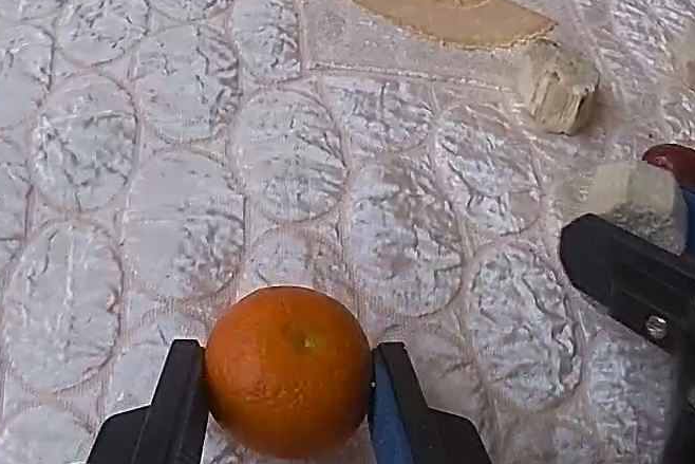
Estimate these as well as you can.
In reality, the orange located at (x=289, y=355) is 30 mm wide.
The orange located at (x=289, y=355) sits 110 mm from the camera.
